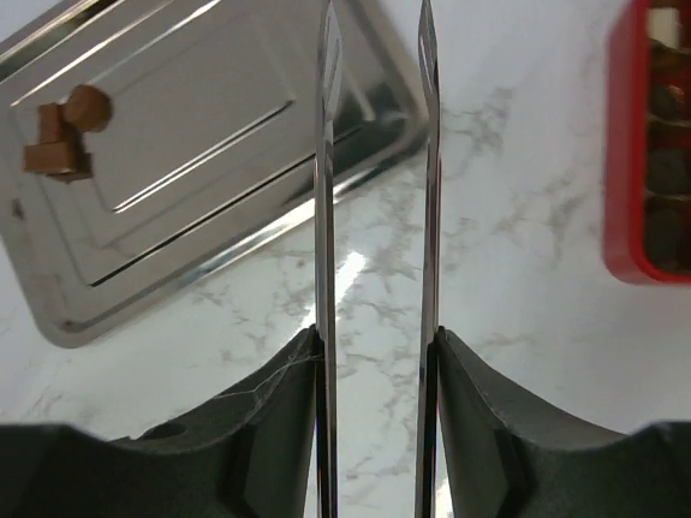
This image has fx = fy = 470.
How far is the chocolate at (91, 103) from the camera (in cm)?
37.4
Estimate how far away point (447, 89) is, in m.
0.332
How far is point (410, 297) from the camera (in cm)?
32.9
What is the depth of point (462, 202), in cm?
32.6
